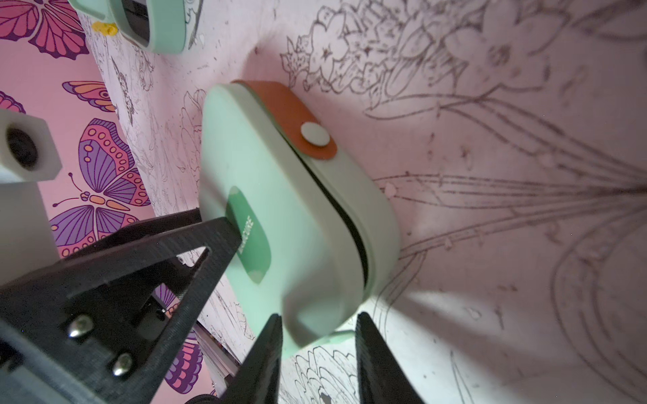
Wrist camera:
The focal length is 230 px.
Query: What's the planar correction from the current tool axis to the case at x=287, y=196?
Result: 1.2 centimetres left, 5.2 centimetres up.
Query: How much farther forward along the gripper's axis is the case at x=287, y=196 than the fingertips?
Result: 0.9 centimetres.
